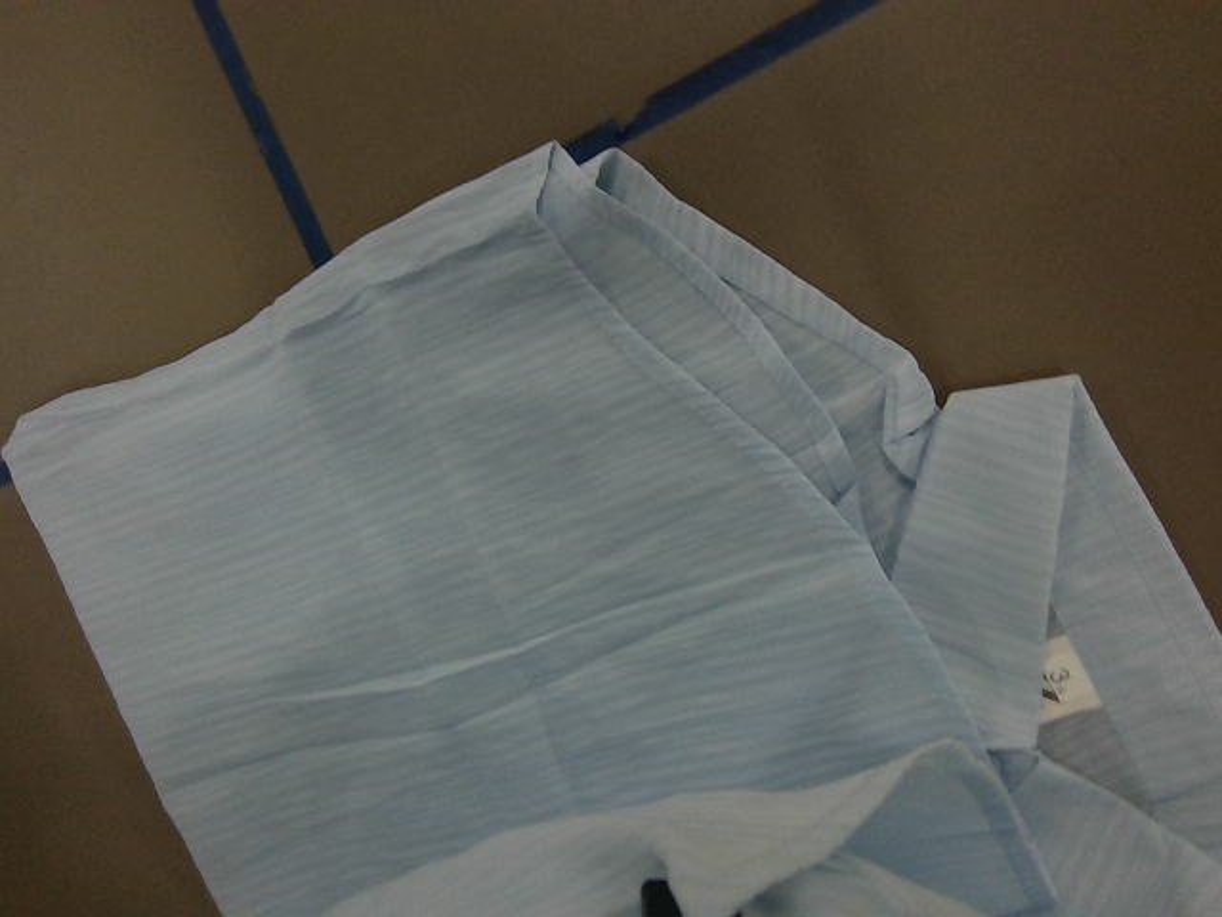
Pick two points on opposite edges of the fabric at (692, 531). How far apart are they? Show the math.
Real size: about 44.0 cm
Opposite edges: (41, 531), (1161, 531)
Apparent size = 1161 - 41 = 1120 px
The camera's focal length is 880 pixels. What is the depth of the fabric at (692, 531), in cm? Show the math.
Distance = focal length * real size / apparent size = 880 * 44.0 / 1120 = 34.6 cm
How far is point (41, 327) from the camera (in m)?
0.38
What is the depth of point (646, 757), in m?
0.33
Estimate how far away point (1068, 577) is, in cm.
28.6
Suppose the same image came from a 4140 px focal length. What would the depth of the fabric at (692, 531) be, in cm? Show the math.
Distance = focal length * real size / apparent size = 4140 * 44.0 / 1120 = 162.6 cm
